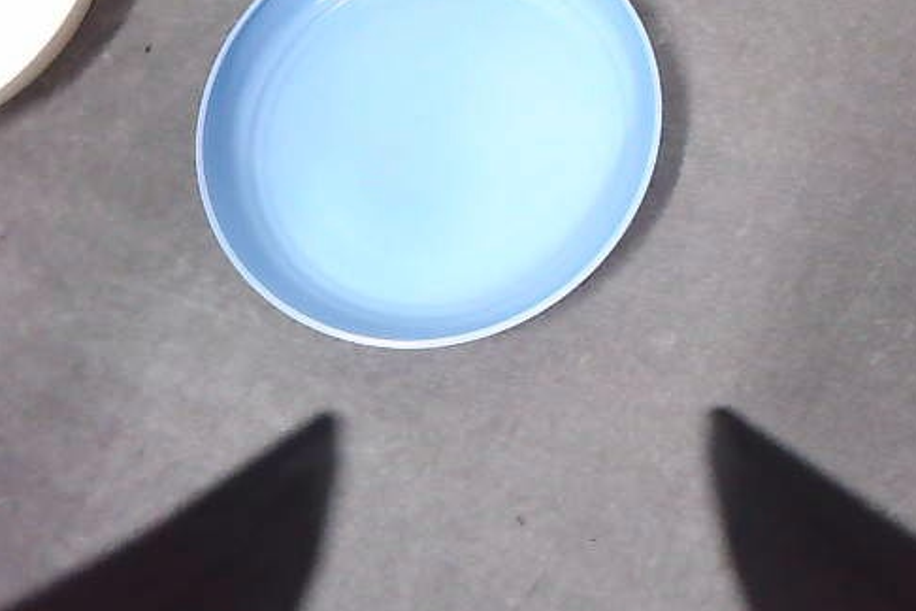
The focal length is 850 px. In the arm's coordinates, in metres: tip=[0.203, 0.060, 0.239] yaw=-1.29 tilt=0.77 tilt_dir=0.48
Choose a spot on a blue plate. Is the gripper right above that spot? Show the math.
Blue plate: at (426, 140)
Going straight down, the gripper lands at: (623, 522)
Gap right in the image ≈ -0.081 m
Gap up in the image ≈ 0.160 m
Image right, in the arm's axes = (cos(yaw), sin(yaw)) = (cos(-1.29), sin(-1.29)) = (0.277, -0.961)
Image up, in the arm's axes = (-sin(yaw), cos(yaw)) = (0.961, 0.277)
Move = gap right * image right + gap up * image up = -0.081 * (0.277, -0.961) + 0.160 * (0.961, 0.277) = (0.131, 0.122) m
Target = tip + move = (0.203, 0.060) + (0.131, 0.122) = (0.334, 0.182) m
Length of the move = sqrt(0.131^2 + 0.122^2) = 0.179 m
Lined up (within 0.02 m)? 0.179 >= 0.02, so no
